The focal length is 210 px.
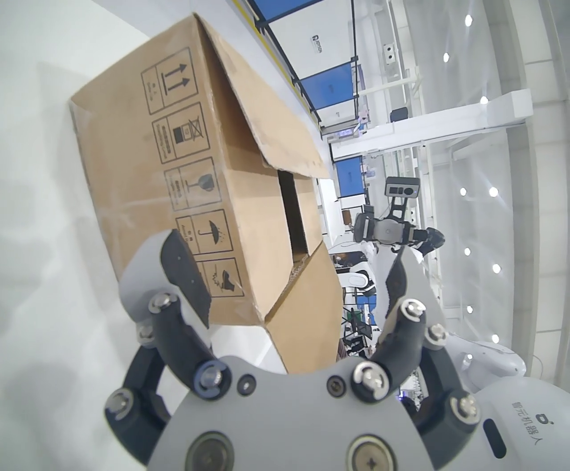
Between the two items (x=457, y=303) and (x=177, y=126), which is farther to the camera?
(x=457, y=303)

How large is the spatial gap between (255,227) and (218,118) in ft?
0.286

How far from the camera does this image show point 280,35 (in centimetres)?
258.0

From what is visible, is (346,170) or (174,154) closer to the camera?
(174,154)

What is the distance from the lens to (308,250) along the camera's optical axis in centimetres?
32.6

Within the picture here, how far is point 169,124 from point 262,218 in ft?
0.343

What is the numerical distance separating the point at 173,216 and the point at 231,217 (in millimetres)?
54

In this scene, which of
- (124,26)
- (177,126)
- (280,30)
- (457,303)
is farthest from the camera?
(457,303)

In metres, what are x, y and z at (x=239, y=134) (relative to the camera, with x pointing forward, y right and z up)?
(0.174, -0.042, 0.083)

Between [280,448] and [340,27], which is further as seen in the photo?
[340,27]

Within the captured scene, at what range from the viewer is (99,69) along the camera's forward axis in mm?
217

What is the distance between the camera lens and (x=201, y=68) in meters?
0.141

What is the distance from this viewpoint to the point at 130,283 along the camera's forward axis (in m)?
0.076

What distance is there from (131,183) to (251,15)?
3.161 metres

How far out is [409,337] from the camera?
71 millimetres

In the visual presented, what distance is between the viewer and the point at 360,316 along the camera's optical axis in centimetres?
436.2

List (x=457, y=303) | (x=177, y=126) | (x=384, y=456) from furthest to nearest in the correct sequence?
1. (x=457, y=303)
2. (x=177, y=126)
3. (x=384, y=456)

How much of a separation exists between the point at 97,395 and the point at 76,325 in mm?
70

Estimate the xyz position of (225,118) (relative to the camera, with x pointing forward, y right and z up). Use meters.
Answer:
(0.157, -0.049, 0.087)

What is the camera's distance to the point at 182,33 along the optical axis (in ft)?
0.456

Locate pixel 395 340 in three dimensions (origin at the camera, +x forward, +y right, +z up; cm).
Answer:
(7.0, 3.5, -3.5)

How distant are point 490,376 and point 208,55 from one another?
741 millimetres

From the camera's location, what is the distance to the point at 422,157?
5534mm
